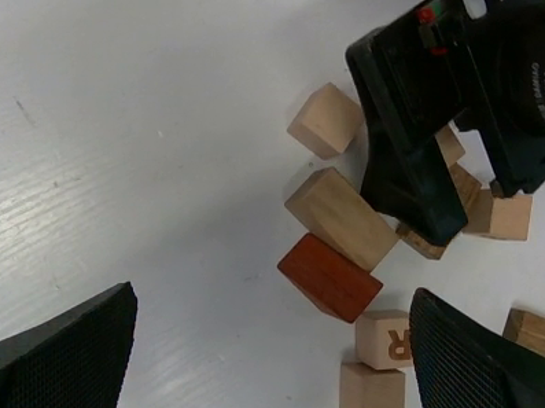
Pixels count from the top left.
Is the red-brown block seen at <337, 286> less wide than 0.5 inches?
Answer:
Nope.
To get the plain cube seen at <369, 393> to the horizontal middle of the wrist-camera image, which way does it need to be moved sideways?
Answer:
Left.
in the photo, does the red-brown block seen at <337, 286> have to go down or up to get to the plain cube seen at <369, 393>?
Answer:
Down.
